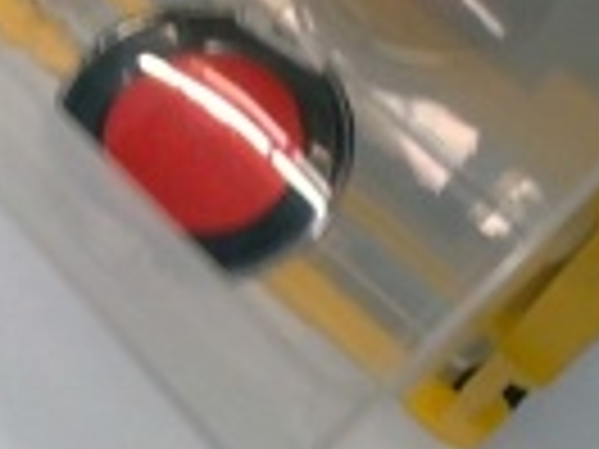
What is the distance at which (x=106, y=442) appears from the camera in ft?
1.286

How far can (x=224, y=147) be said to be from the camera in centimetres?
19.3

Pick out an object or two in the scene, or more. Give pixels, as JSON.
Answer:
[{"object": "drawer", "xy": [2, 111]}]

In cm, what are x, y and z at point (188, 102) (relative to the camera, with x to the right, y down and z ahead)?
(-2.2, -2.5, 19.5)

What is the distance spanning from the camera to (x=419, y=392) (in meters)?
0.386

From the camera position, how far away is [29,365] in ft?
1.315

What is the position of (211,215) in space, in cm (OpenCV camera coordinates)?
(-1.8, -0.2, 19.2)

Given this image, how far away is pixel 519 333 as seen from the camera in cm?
28.2

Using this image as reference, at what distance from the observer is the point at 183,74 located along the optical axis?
19.6 centimetres

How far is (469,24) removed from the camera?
0.556ft

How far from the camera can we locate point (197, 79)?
7.72 inches
